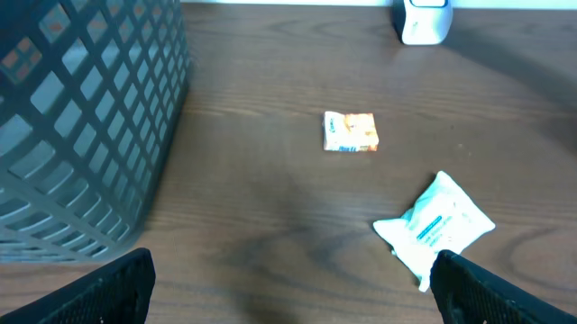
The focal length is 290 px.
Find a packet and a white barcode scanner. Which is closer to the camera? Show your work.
Packet: at (442, 225), depth ≈ 32.8 cm
White barcode scanner: at (421, 16), depth ≈ 51.8 cm
Comparison: 32.8 < 51.8
Closer: packet
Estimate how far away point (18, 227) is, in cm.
19.1
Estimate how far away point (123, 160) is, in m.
0.270
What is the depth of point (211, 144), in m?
0.416
